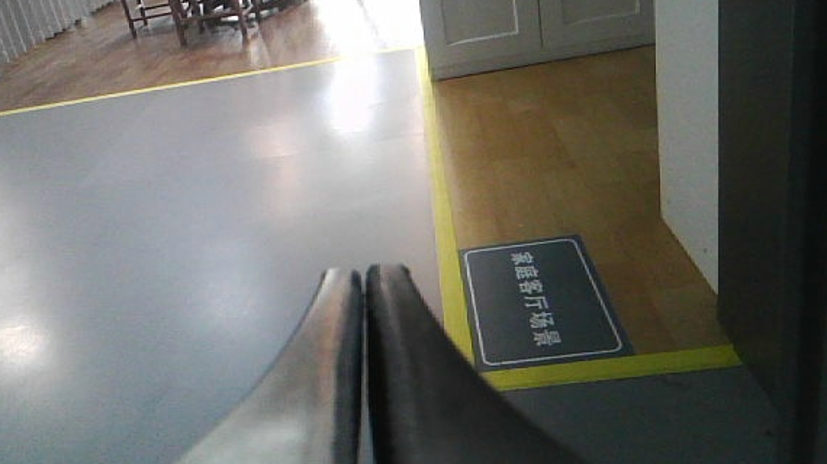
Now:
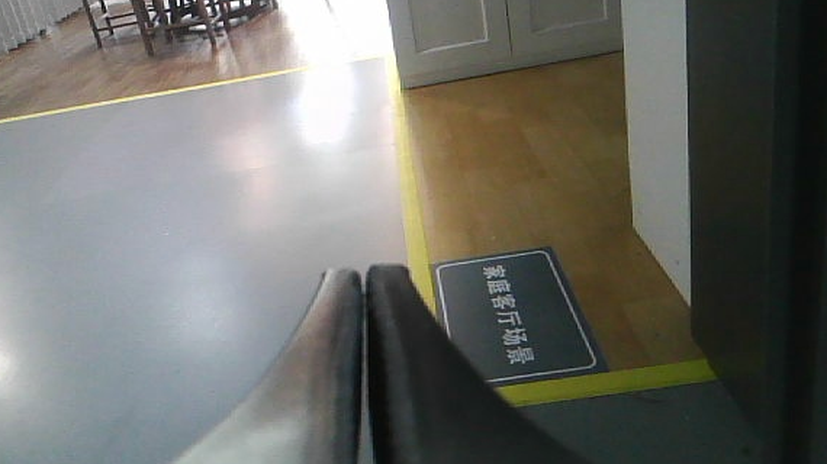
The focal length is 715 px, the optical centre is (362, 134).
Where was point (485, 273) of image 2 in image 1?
[513, 259]
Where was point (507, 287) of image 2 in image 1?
[534, 273]
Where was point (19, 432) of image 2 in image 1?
[63, 400]
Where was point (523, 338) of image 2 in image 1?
[549, 322]
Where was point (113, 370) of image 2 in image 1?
[152, 344]
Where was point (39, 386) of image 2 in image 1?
[82, 358]
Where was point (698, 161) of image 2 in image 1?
[727, 149]
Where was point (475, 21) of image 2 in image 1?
[505, 13]
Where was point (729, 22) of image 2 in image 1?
[759, 10]
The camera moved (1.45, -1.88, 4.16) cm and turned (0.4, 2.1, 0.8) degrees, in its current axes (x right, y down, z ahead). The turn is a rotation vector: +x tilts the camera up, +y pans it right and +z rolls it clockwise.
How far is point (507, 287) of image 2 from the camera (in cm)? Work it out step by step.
Match in image 1: (534, 273)
Lens distortion: small
With the camera's turn undone = (534, 273) rotated by (-0.4, -2.1, -0.8) degrees = (509, 275)
Parallax in y = 275 - 287 = -12 px
Pixels from centre = 275 - 134 = 141 px
Depth = (focal length × move down - pixels from centre × move ahead) / parallax = (715 × (-1.88) - 141 × 4.16) / (-12) = (-1344.2 - 586.56) / (-12) = -1930.76 / (-12) = 160.9 cm
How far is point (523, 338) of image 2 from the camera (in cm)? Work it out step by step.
Match in image 1: (549, 322)
Lens distortion: small
With the camera's turn undone = (549, 322) rotated by (-0.4, -2.1, -0.8) degrees = (524, 323)
Parallax in y = 323 - 338 = -15 px
Pixels from centre = 323 - 134 = 189 px
Depth = (focal length × move down - pixels from centre × move ahead) / parallax = (715 × (-1.88) - 189 × 4.16) / (-15) = (-1344.2 - 786.24) / (-15) = -2130.44 / (-15) = 142.0 cm
